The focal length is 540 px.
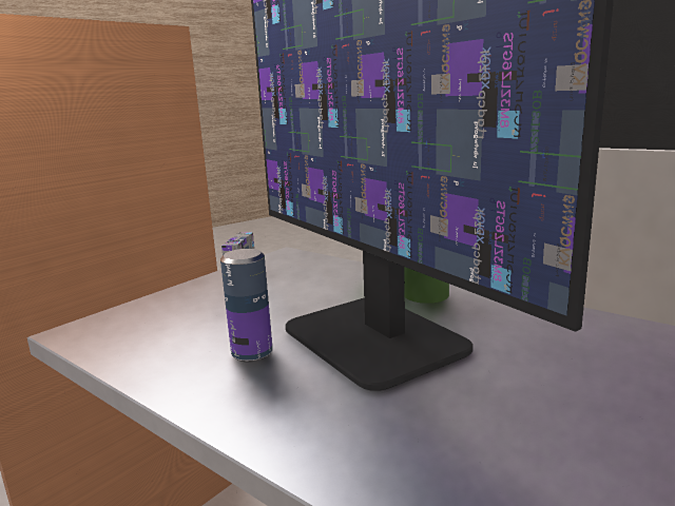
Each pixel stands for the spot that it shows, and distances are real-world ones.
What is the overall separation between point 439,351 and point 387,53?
13.71 inches

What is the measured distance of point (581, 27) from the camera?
0.384m

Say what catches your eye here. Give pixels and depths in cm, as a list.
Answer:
- can (247, 304): 63.8 cm
- monitor (434, 159): 54.0 cm

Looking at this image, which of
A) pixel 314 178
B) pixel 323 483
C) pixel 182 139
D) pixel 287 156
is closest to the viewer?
pixel 323 483

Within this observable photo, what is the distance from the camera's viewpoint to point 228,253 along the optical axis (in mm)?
651

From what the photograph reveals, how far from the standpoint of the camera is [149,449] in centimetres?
127.9

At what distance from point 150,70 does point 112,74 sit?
0.286ft

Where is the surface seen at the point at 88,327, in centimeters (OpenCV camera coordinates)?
(-36.8, 11.0, 79.0)

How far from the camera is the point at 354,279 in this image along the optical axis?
0.934m

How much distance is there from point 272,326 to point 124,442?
0.689 metres

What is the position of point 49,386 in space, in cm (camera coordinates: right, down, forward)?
(-57.6, 26.7, 106.9)

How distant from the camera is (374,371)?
0.609m

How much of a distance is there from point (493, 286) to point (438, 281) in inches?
12.06

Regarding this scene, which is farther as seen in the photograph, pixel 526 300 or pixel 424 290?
pixel 424 290

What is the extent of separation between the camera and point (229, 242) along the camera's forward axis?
91.8cm

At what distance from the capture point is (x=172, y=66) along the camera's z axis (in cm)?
117.2

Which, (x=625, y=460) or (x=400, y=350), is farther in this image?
(x=400, y=350)

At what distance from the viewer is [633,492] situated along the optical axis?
1.405ft
